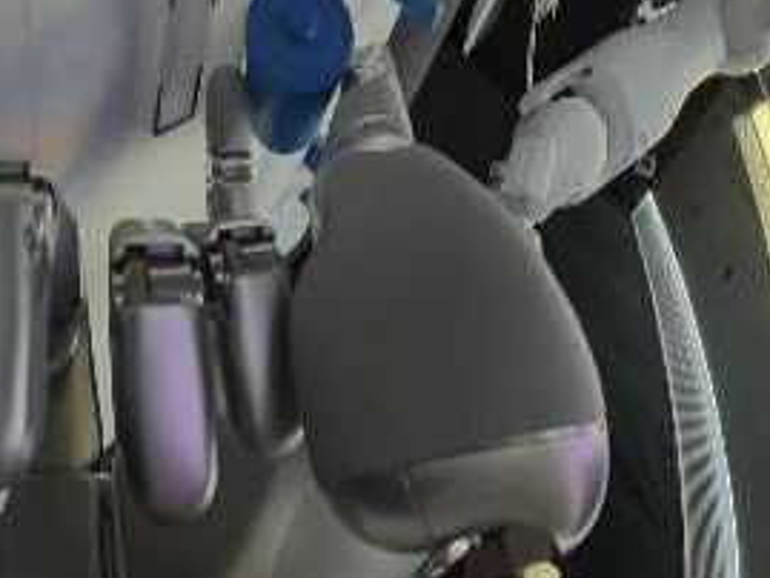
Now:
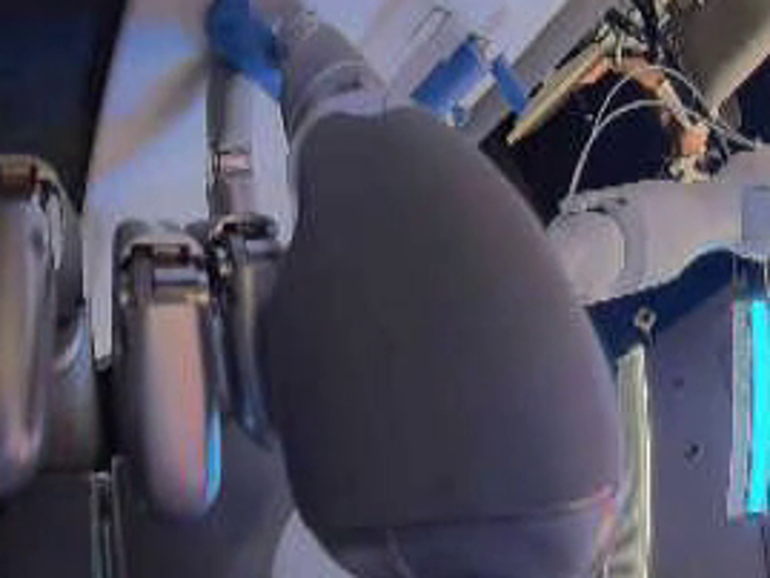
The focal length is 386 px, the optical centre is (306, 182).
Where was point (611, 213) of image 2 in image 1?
[578, 91]
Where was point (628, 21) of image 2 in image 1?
out of view
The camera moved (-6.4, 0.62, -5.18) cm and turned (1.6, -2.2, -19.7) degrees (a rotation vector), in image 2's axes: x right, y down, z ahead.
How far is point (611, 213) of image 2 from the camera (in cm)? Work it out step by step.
Same point in image 1: (578, 91)
Lens distortion: too large to triangulate
Depth by eye: about 37.7 cm
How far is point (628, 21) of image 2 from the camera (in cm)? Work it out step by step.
Same point in image 1: out of view, so can't triangulate
Depth by eye: about 68.4 cm
